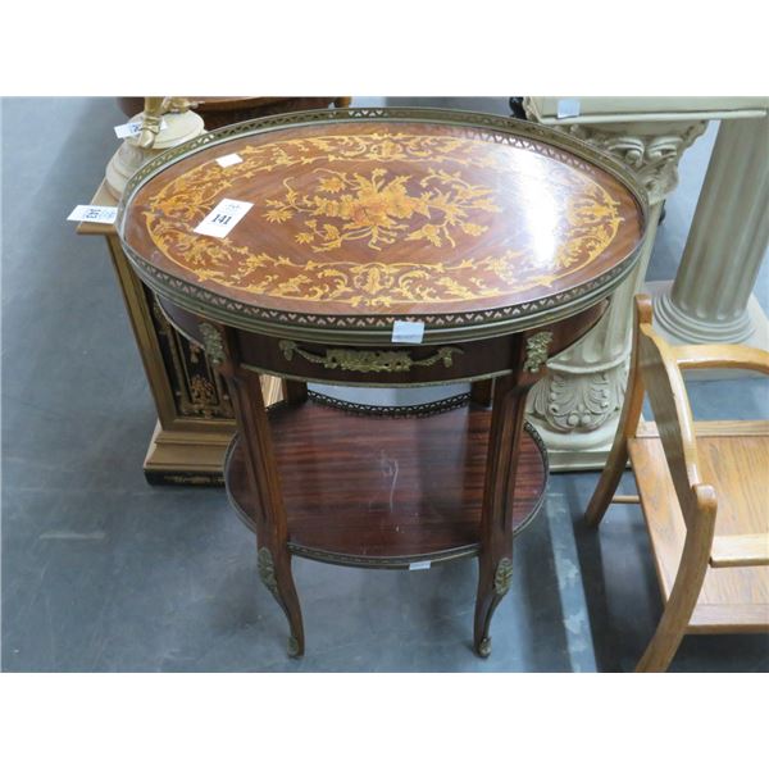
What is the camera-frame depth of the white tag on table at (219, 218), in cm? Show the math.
Edges: (193, 232), (252, 204)
Physical size across the line of sight: about 11.3 cm
Apparent size = sqrt((252 - 193)^2 + (232 - 204)^2) = 65 px
Focal length: about 730 px
Distance from the camera = focal length * physical size / apparent size = 730 * 11.3 / 65 = 126.9 cm
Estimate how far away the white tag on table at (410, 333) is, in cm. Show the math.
Edges: (391, 332), (424, 332)
Physical size across the line of sight: about 4.5 cm
Apparent size = 424 - 391 = 33 px
Distance from the camera = focal length * physical size / apparent size = 730 * 4.5 / 33 = 99.5 cm
